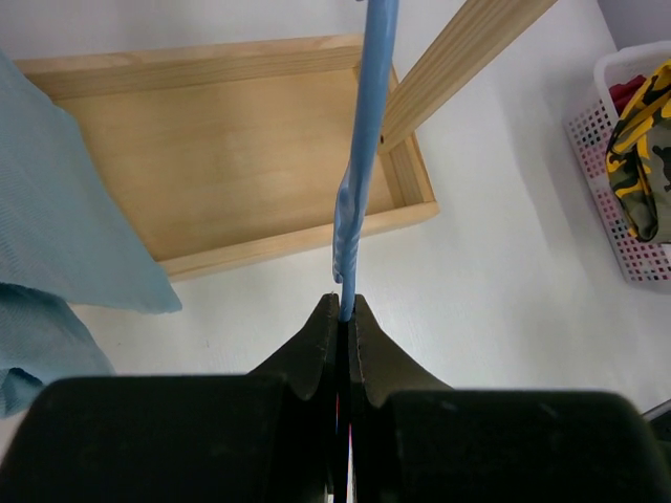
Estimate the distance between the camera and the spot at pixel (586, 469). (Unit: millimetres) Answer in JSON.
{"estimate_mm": 29}
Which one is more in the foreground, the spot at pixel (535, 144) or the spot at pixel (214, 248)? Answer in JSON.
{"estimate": "spot at pixel (214, 248)"}
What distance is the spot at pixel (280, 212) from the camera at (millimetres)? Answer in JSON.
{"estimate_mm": 473}
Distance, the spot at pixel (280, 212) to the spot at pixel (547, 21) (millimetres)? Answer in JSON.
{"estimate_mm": 551}
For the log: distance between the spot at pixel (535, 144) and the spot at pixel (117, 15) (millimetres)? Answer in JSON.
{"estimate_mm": 574}
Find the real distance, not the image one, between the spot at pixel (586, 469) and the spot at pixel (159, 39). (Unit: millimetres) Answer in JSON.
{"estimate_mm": 576}
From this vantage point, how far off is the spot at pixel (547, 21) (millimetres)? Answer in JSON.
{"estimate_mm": 655}
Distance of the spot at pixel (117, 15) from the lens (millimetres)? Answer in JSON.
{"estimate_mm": 474}
